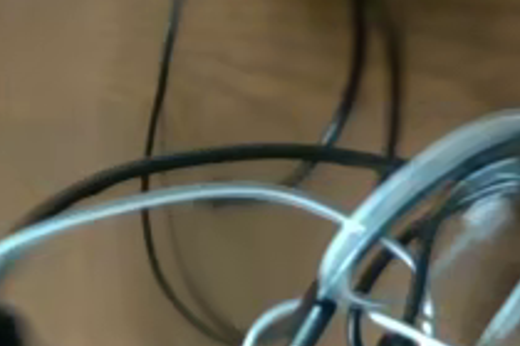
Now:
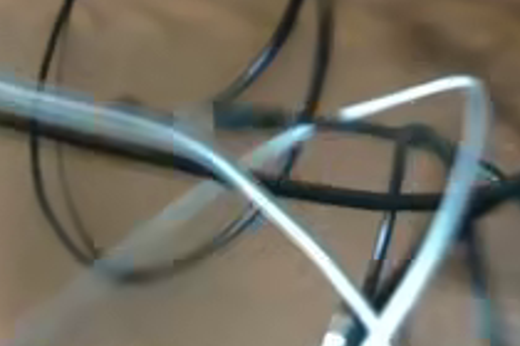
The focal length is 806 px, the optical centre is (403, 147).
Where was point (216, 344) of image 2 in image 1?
out of view
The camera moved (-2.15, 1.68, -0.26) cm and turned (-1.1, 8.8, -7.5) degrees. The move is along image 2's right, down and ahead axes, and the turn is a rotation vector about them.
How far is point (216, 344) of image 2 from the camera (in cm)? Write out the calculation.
In image 1: out of view, so can't triangulate
Depth ≈ 35.9 cm
